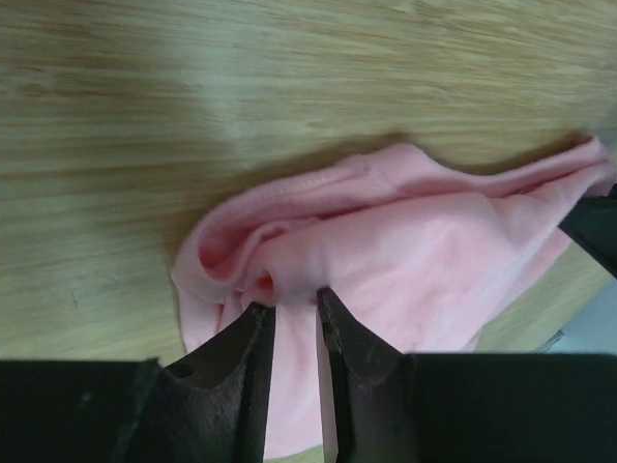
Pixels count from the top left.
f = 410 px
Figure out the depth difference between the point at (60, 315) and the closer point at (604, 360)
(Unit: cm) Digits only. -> 8.0
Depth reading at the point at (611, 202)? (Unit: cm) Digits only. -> 21.2
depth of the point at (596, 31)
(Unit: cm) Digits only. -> 15.7
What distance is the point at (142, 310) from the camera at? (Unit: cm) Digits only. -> 13.0
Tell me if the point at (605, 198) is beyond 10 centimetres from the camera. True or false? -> true
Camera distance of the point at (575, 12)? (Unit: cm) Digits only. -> 14.3
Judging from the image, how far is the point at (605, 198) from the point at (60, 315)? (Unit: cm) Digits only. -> 25.7
